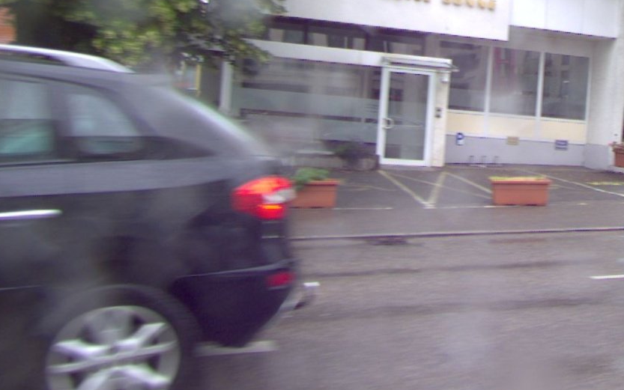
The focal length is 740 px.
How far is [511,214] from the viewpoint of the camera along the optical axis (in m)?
10.2

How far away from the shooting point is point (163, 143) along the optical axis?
11.8 feet

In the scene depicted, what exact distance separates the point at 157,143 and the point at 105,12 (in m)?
7.38

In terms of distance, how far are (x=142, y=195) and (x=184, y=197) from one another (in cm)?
17

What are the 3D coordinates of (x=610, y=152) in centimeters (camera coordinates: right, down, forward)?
(770, -99, 1817)

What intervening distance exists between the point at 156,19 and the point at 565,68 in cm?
1375

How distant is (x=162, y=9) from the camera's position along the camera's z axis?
10.9 meters

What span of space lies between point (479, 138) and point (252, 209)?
16.3 m

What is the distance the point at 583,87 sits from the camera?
19.4m

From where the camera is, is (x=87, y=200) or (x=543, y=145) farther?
(x=543, y=145)

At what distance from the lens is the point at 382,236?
9204 mm

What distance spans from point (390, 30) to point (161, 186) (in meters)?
16.9

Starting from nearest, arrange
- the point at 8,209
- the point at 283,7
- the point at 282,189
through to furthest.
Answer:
the point at 8,209 < the point at 282,189 < the point at 283,7

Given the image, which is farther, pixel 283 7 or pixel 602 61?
pixel 602 61

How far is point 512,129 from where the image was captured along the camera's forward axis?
1936 cm

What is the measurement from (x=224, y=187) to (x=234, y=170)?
0.10 m

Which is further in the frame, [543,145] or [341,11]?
[543,145]

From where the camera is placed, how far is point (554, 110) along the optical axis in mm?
20621

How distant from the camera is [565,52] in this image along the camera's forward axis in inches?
825

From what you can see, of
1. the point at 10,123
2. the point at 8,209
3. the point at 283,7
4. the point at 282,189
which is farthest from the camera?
the point at 283,7

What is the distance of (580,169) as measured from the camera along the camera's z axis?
1665 centimetres

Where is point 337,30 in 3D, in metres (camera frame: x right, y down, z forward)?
(0.72, -4.50, 21.06)

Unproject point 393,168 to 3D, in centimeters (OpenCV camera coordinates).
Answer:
(172, -53, 1555)
